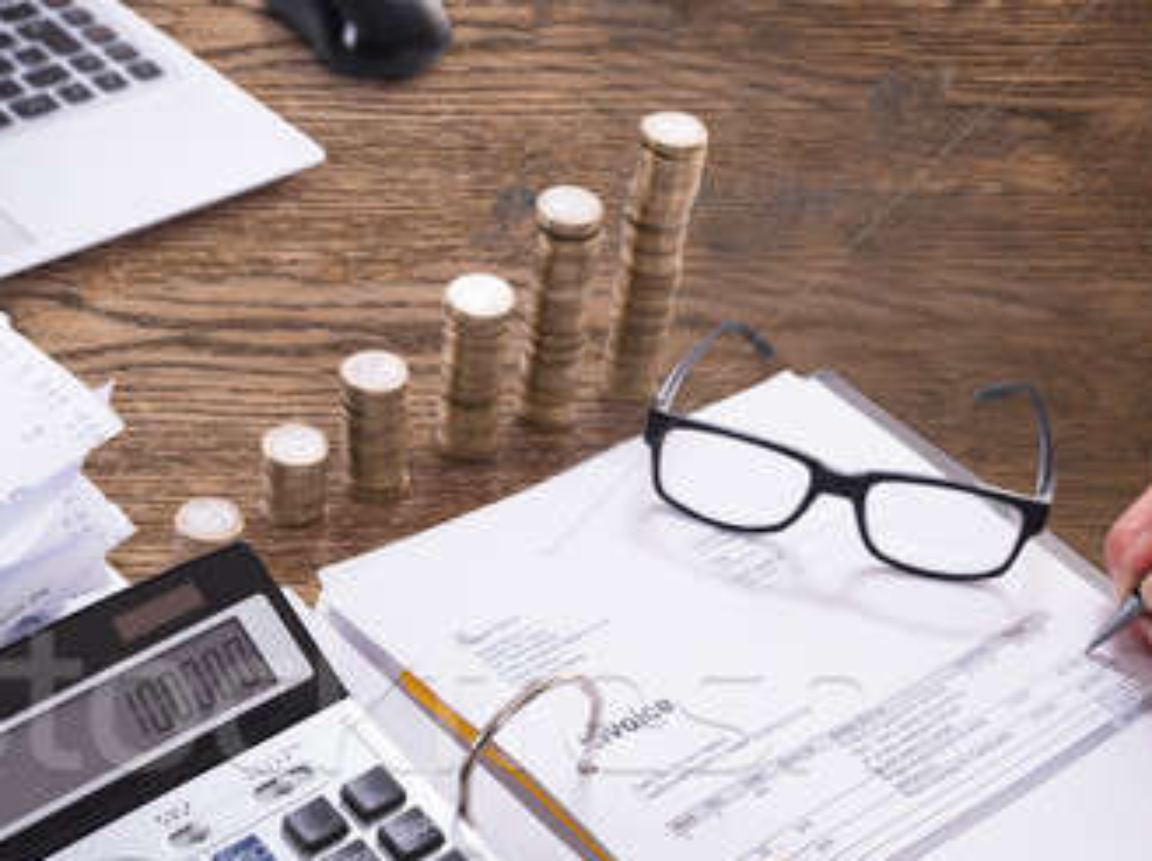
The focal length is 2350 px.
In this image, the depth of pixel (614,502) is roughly 78.4cm.
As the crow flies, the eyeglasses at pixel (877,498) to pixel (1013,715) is 9.9cm.
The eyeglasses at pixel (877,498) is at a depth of 78.5cm.
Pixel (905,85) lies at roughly 100.1cm from the camera.
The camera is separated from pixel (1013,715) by 72.4cm.
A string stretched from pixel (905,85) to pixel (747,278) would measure 18.4cm.
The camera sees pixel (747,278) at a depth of 87.7cm.
